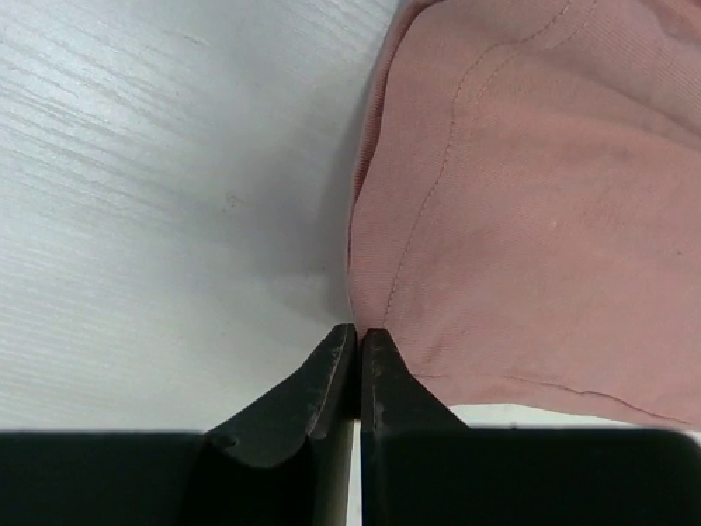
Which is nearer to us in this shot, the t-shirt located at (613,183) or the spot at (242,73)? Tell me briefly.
Closer: the spot at (242,73)

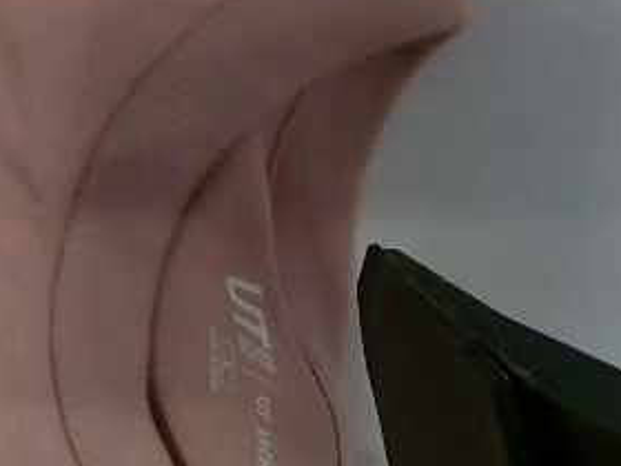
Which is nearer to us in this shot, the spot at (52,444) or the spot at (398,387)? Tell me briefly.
Closer: the spot at (398,387)

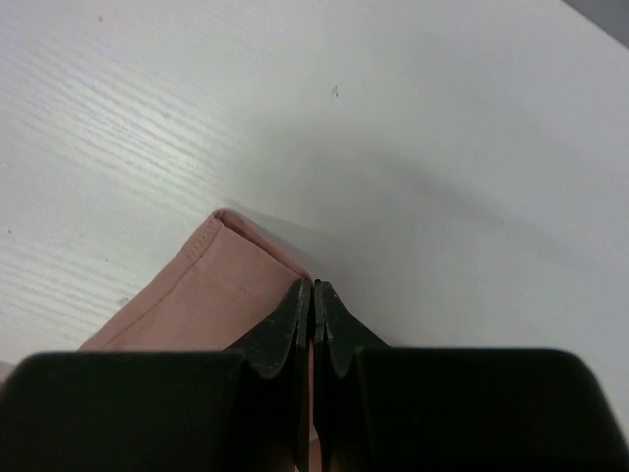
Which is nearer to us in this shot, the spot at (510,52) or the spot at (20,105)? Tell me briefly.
Closer: the spot at (20,105)

